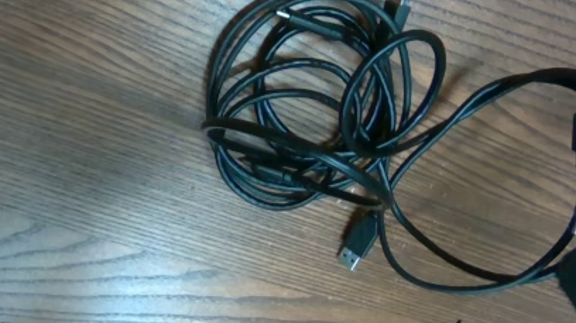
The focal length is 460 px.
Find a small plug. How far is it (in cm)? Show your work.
Pixel: (364, 227)
Opposite edges: (347, 267), (372, 210)
Span in pixels = √((372 − 347)² + (267 − 210)²) = 62 px
Real span ≈ 4.2 cm
Distance from the camera = focal length × real span / span in pixels = 460 × 4.2 / 62 = 31.2 cm
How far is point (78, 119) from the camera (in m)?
0.247
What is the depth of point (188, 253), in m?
0.288
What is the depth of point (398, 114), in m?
0.273
